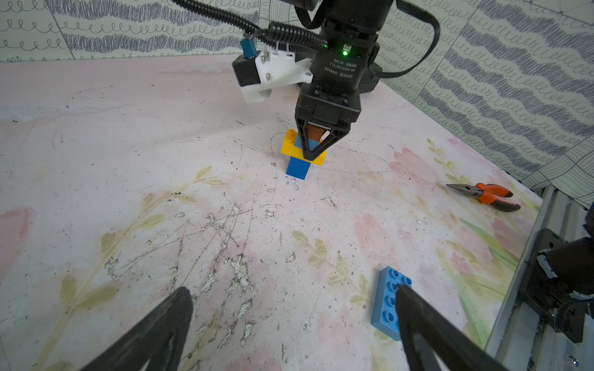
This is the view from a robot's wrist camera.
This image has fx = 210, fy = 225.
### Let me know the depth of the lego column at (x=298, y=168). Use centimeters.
32.5 cm

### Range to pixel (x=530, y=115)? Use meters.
0.506 m

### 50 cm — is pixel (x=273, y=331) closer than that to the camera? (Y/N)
Y

